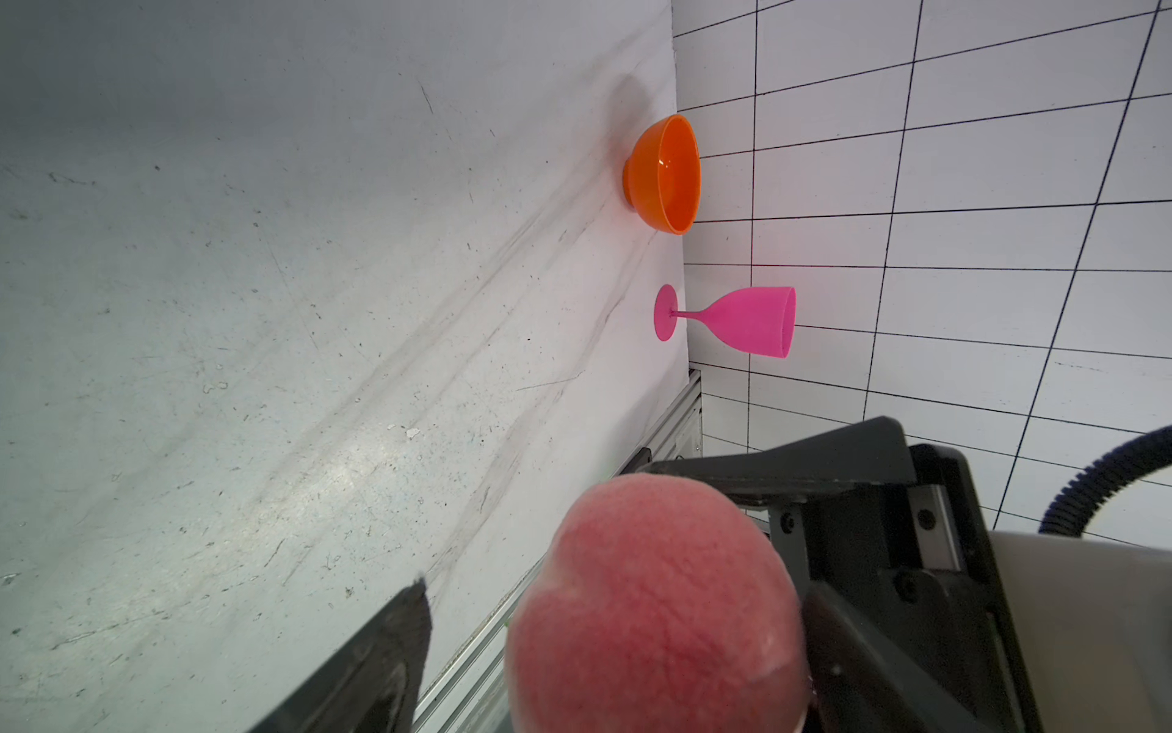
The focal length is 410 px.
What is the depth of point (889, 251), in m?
0.507
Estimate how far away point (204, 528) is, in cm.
19.5
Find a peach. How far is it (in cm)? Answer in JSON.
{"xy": [657, 622], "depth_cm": 7.4}
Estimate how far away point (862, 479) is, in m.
0.123
